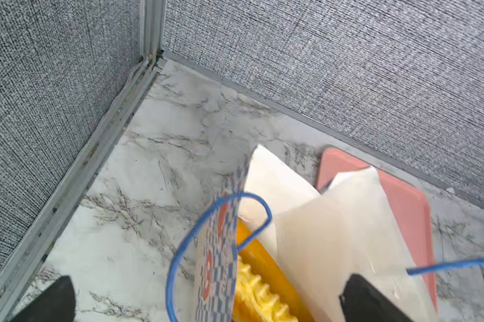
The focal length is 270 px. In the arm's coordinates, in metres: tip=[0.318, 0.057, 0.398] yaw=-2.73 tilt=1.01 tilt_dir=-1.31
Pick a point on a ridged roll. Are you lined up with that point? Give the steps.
Ridged roll: pixel (262, 303)
Going straight down, the gripper lands at: (144, 301)
Offset right in the picture ≈ 0.126 m
Offset up in the picture ≈ -0.004 m
Picture right, in the arm's axes = (cos(yaw), sin(yaw)) = (cos(-2.73), sin(-2.73)) = (-0.916, -0.400)
Picture up, in the arm's axes = (-sin(yaw), cos(yaw)) = (0.400, -0.916)
Move = offset right × picture right + offset up × picture up = 0.126 × (-0.916, -0.400) + (-0.004) × (0.400, -0.916) = (-0.117, -0.047) m
Goal = tip + move = (0.318, 0.057) + (-0.117, -0.047) = (0.201, 0.010) m
Length of the move = √((-0.117)² + (-0.047)²) = 0.126 m
Lined up (within 0.02 m)? 0.126 ≥ 0.02, so no
